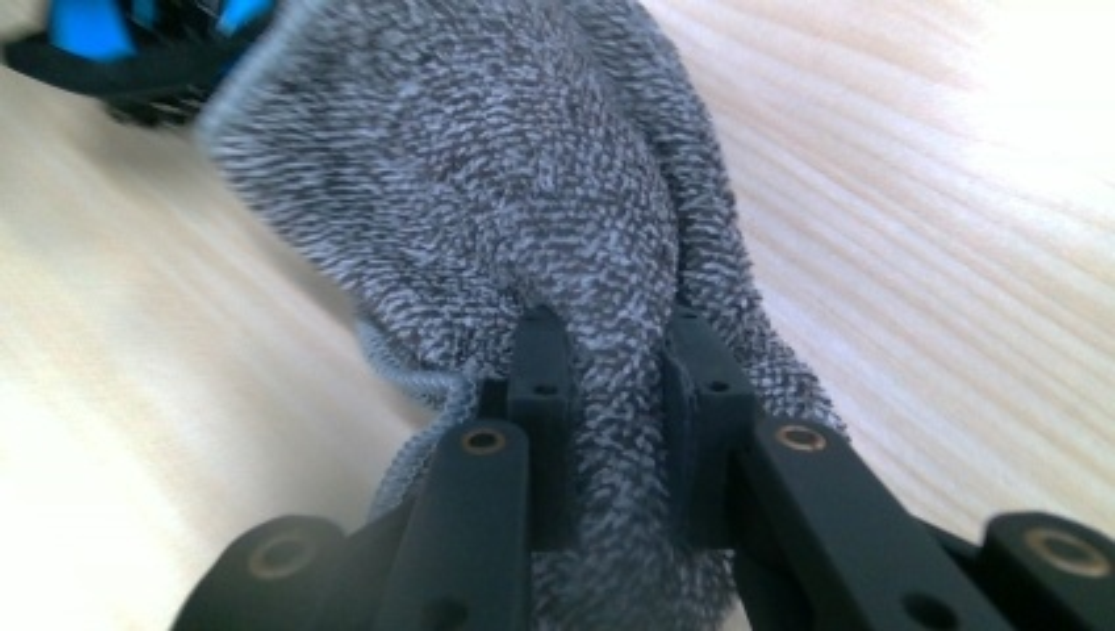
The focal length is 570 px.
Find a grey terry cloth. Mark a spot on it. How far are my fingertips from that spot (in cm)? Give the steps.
Where the fingertips would meet: pixel (601, 348), depth ≈ 11.2 cm
Grey terry cloth: pixel (461, 140), depth ≈ 9.6 cm
Forward = object depth - fingertip depth = 9.6 - 11.2 = -1.6 cm
Right of the fingertips ≈ -2.5 cm
Down from the fingertips ≈ -3.6 cm
Straight-line distance = √(forward² + right² + down²) = √((-1.6)² + (-2.5)² + (-3.6)²) = 4.7 cm
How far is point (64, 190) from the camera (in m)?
0.15
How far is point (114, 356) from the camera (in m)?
0.14
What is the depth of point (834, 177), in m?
0.15
